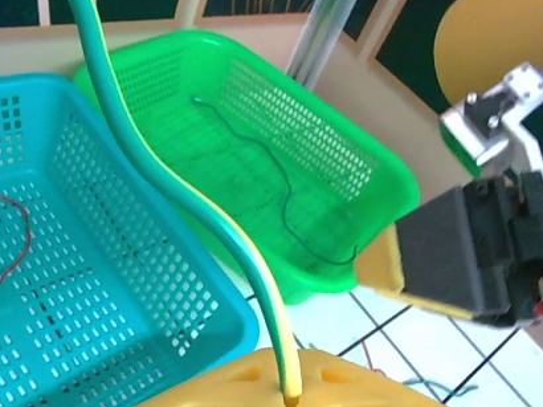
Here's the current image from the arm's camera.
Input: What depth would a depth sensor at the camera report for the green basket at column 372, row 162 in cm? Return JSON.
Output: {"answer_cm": 66}
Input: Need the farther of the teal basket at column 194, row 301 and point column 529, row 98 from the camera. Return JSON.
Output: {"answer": "teal basket at column 194, row 301"}
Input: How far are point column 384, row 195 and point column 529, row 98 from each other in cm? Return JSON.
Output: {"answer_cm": 38}
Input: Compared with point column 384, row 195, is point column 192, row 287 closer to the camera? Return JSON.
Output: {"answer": true}
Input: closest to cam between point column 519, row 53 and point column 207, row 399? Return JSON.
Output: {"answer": "point column 207, row 399"}
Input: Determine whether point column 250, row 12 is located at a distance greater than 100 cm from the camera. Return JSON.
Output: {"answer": false}
